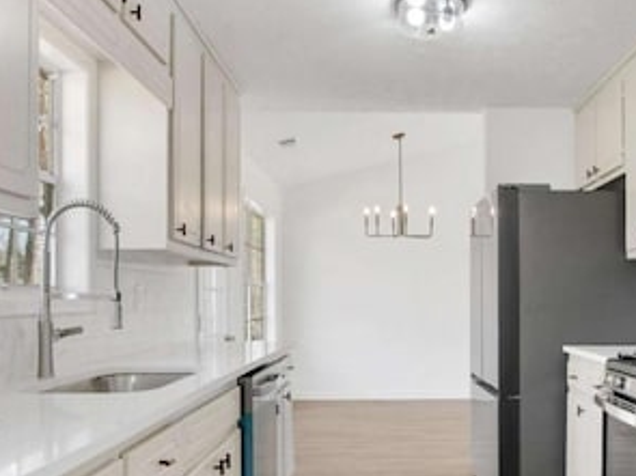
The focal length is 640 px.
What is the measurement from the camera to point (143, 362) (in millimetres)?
2782

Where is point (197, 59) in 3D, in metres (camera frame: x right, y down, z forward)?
(-0.52, -0.80, 3.17)

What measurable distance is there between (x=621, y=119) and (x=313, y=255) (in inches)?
195

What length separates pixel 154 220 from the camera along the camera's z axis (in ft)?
8.92

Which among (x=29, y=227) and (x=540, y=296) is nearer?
(x=29, y=227)

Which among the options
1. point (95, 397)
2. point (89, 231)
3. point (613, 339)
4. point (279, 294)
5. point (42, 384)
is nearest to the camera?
point (95, 397)

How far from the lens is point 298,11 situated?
2.88 metres

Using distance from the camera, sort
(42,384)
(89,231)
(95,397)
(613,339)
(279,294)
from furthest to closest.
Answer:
(279,294) > (613,339) > (89,231) > (42,384) > (95,397)

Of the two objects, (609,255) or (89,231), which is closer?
(89,231)

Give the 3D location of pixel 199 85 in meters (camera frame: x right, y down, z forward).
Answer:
(-0.52, -0.69, 3.19)

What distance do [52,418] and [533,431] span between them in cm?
255

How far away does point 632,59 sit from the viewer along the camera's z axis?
3108 millimetres

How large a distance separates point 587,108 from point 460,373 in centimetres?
442

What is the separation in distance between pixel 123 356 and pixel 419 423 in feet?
12.3

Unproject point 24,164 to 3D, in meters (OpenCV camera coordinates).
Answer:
(-0.69, -0.17, 1.73)

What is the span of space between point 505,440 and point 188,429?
203 cm

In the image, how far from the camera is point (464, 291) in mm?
7668

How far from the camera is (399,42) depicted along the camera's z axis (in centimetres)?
314

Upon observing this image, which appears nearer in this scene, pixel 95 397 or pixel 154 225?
pixel 95 397

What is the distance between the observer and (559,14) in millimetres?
2762

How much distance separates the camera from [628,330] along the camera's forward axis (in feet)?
10.6

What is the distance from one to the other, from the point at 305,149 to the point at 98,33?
14.3 feet

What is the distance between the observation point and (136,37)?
2.48m
